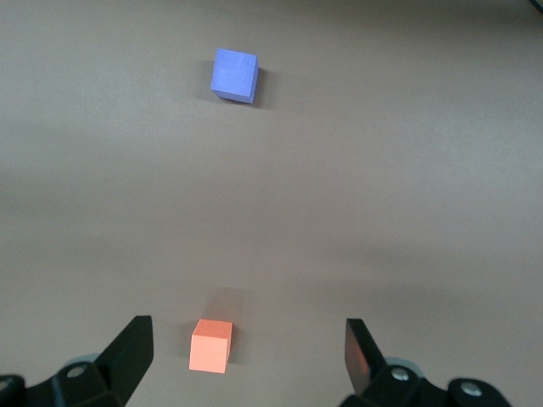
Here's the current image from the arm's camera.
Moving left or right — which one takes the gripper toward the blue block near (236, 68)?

left

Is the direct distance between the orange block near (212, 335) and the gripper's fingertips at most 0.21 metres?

no

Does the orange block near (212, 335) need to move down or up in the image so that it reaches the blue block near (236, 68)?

up

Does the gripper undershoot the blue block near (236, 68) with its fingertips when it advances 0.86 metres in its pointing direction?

no

